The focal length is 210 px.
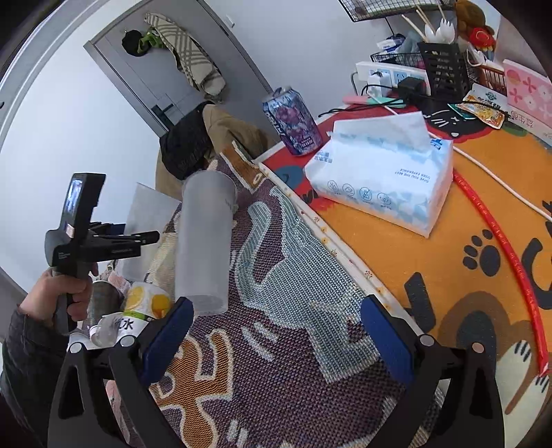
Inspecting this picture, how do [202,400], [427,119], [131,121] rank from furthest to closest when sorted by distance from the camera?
[131,121] > [427,119] > [202,400]

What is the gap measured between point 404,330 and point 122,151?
1.758 m

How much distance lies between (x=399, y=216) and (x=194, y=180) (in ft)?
0.858

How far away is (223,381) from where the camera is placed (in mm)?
159

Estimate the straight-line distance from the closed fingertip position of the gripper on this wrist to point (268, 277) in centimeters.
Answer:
8.2

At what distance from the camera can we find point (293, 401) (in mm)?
122

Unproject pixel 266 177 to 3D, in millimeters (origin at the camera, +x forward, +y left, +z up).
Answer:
(328, 15, 93)

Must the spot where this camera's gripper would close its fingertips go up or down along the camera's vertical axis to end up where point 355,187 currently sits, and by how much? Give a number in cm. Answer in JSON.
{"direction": "up", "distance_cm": 7.9}

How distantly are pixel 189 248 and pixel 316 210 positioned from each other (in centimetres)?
15.0

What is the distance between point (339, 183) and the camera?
0.613ft

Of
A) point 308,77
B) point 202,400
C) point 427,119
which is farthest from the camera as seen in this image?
point 308,77

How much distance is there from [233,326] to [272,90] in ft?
5.480

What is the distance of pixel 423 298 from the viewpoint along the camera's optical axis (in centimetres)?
12.7

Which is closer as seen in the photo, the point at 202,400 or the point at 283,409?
the point at 283,409

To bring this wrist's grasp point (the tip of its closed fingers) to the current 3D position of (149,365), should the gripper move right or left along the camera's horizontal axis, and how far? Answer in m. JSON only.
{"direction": "left", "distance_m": 0.050}

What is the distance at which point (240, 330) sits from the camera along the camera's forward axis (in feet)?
0.615

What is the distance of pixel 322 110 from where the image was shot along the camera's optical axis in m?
1.050

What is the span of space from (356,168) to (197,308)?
20.2cm

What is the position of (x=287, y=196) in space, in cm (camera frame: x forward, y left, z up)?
(27.8, -1.6, 5.3)

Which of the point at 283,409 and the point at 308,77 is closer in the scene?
the point at 283,409

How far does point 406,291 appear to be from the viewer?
0.452 ft

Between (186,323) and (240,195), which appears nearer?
(186,323)

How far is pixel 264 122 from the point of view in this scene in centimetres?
148.6

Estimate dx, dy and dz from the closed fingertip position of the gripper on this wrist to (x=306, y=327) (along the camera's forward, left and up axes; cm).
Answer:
(2.8, -2.3, -3.6)

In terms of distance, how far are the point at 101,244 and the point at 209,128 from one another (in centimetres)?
61.7

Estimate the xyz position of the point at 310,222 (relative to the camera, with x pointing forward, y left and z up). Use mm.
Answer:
(224, -37, 15)

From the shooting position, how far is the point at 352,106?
1.236 ft
